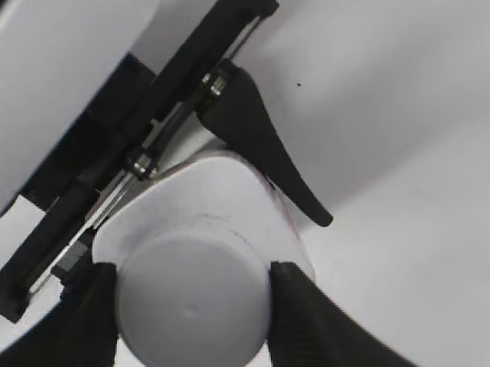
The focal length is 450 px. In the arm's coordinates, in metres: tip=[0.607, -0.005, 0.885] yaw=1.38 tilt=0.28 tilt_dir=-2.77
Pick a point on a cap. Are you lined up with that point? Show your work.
Cap: at (190, 316)
Where the gripper would land: (194, 296)
Error right in the image ≈ 0.001 m
Error up in the image ≈ 0.002 m
Image right, in the arm's axes = (cos(yaw), sin(yaw)) = (cos(1.38), sin(1.38)) = (0.190, 0.982)
Image up, in the arm's axes = (-sin(yaw), cos(yaw)) = (-0.982, 0.190)
Move = error right × image right + error up × image up = 0.001 × (0.190, 0.982) + 0.002 × (-0.982, 0.190) = (-0.002, 0.001) m
New position = tip + move = (0.607, -0.005) + (-0.002, 0.001) = (0.605, -0.004) m
Length of the move = √((-0.002)² + 0.001²) = 0.002 m
Lined up (within 0.02 m)? 0.002 < 0.02, so yes
